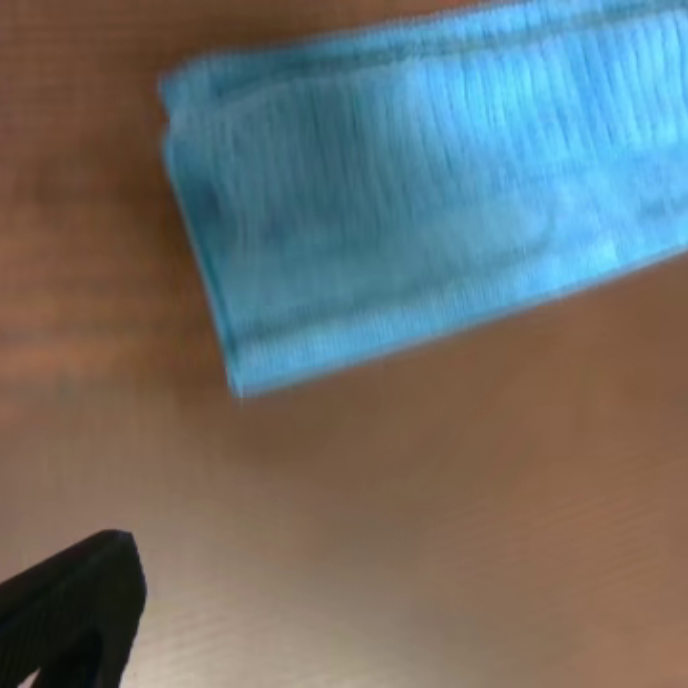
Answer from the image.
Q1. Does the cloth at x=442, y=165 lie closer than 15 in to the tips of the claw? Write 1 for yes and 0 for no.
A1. 1

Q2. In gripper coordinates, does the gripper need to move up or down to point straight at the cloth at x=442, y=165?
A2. up

